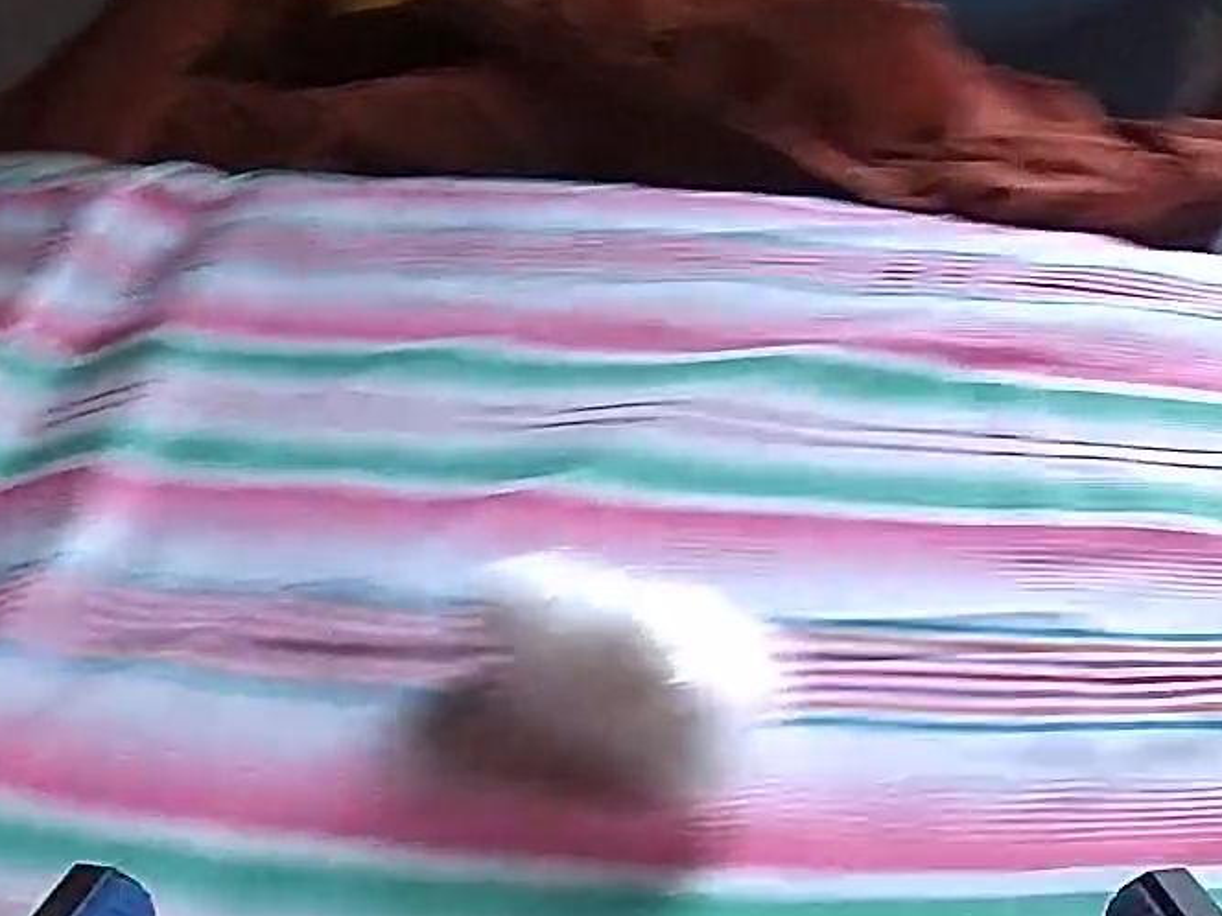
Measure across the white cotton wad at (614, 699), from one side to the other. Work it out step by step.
Real size ≈ 4.9 cm
Edges: (595, 780), (645, 575)
Size in the image = √((645 − 595)² + (780 − 575)²) = 211 px
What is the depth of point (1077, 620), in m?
0.293
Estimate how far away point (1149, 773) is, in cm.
25.9
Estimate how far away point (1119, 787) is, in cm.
25.6
